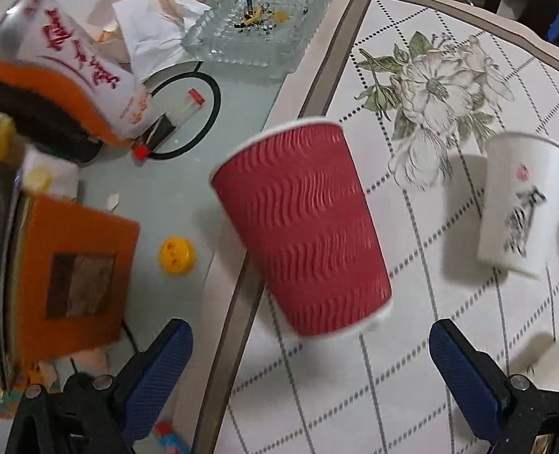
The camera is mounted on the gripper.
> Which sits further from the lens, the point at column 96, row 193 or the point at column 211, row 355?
Of the point at column 211, row 355 and the point at column 96, row 193, the one with the larger depth is the point at column 96, row 193.
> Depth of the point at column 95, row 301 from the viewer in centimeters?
From the viewpoint of this photo, the point at column 95, row 301 is 19.6 cm away.
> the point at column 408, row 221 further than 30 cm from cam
no
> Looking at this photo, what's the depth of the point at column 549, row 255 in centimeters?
In this image, the depth of the point at column 549, row 255 is roughly 16.3 cm.
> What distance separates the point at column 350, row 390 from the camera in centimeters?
From the viewpoint of this photo, the point at column 350, row 390 is 18.3 cm away.
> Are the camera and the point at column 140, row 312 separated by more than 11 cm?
yes
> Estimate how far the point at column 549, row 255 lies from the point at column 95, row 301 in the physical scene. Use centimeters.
The point at column 95, row 301 and the point at column 549, row 255 sit about 38.0 cm from each other.
